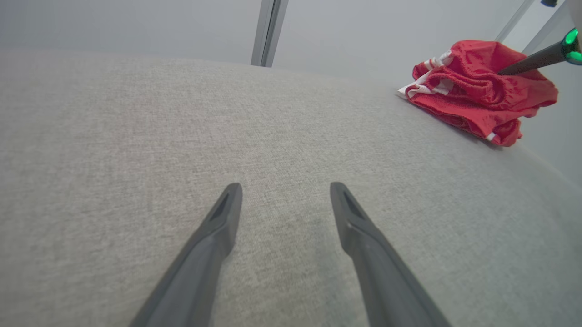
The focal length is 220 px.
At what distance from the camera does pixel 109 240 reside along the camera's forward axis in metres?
0.086

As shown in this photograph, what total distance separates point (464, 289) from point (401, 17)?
0.777 meters

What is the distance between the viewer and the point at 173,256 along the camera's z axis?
8.8cm

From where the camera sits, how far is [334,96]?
0.264 meters

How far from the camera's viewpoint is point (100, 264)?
0.261 ft

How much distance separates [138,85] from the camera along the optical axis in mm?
174

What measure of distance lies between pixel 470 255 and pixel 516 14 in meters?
1.211

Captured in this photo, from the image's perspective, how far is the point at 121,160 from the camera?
0.115 m

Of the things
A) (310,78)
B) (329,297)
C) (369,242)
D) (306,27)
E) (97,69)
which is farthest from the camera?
(306,27)

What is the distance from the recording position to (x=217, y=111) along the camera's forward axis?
0.561ft

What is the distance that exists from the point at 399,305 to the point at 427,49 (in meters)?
0.988

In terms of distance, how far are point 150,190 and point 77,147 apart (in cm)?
5.0

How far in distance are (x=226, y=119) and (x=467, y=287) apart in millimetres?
182

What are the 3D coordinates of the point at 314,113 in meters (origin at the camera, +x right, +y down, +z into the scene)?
(0.023, -0.042, 0.212)

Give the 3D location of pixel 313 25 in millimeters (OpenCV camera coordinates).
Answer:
(60, -348, 580)

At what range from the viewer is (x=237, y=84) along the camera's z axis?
0.719ft

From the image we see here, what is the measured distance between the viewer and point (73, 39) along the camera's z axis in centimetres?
38.0

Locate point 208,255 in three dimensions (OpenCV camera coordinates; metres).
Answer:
(-0.025, 0.029, 0.068)

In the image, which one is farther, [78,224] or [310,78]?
[310,78]

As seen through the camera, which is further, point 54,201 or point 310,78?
point 310,78

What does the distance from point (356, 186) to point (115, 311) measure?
0.431 ft

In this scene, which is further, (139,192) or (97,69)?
(97,69)

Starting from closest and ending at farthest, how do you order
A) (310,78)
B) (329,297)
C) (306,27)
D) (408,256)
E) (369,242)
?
1. (369,242)
2. (329,297)
3. (408,256)
4. (310,78)
5. (306,27)
